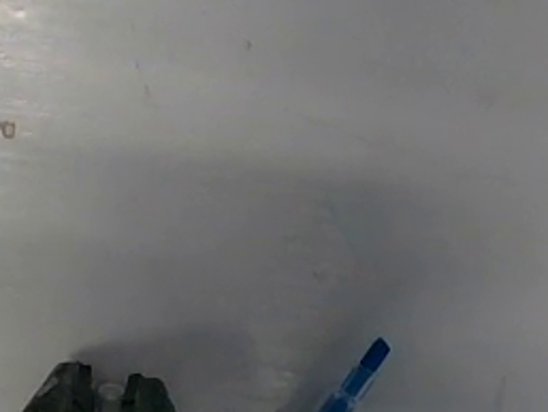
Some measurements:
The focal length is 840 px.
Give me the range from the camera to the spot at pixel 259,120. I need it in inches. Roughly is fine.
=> About 5 inches.
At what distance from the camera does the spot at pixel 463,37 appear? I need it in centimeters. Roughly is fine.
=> Somewhere near 14 centimeters.
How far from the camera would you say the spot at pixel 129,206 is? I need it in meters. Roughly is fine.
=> Roughly 0.14 meters from the viewpoint.
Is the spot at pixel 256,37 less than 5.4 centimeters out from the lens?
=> No.
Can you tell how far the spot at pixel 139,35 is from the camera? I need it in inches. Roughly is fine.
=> I'd estimate 5 inches.
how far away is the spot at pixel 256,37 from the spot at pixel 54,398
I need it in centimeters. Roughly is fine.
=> Around 6 centimeters, point to point.
